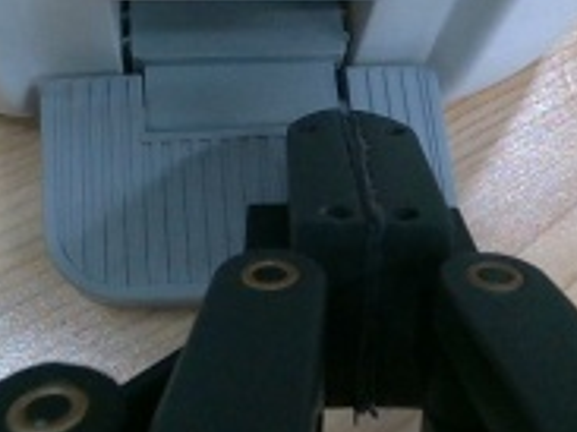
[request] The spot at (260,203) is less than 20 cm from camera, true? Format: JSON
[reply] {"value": true}
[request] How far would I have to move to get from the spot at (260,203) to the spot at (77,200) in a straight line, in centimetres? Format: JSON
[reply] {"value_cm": 3.1}
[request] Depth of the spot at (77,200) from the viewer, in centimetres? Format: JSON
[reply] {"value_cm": 10.9}
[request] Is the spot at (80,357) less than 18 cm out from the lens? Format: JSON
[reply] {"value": true}
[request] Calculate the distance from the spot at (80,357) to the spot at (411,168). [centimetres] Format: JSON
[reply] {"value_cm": 6.0}
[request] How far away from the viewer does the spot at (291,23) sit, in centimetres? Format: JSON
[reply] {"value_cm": 11.9}
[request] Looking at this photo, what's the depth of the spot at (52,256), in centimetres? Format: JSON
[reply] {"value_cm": 10.7}
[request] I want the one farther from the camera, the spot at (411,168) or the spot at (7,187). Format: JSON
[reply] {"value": "spot at (7,187)"}
